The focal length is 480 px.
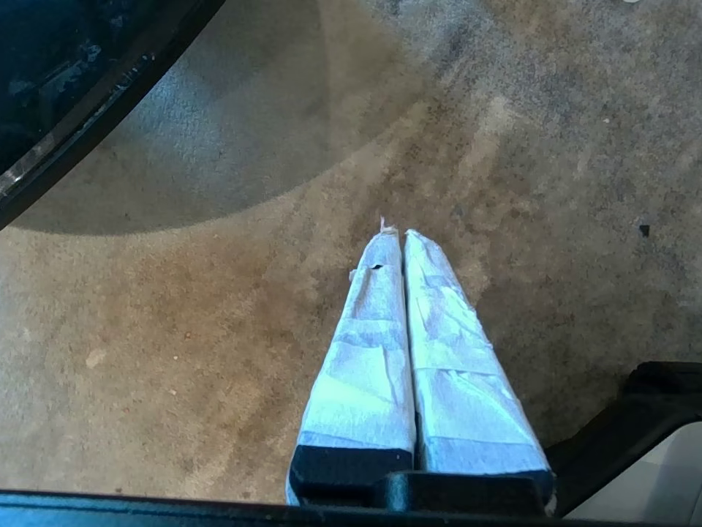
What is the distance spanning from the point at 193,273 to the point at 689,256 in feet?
2.037

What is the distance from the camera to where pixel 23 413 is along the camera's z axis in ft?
1.995

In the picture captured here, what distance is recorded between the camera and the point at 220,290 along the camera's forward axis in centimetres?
60.2

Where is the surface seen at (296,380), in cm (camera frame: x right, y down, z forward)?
(-6.8, 14.8, 59.6)

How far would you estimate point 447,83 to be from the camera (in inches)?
23.50

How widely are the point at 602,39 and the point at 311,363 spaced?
0.546m

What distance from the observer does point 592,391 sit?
0.582m

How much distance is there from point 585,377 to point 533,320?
0.096 metres

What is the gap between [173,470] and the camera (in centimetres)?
59.9

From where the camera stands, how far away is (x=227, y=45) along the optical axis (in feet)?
2.001

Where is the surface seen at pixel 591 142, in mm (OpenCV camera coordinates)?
(301, -151, 588)

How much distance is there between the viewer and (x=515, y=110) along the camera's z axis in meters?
0.593

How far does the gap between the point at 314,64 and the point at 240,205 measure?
20.1 centimetres

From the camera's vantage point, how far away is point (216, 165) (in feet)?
1.988

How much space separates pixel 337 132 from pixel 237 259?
204mm

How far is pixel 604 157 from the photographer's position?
0.587m

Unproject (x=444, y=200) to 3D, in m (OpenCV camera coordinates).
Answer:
(0.117, -0.078, 0.594)

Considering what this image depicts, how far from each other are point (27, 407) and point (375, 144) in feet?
1.835
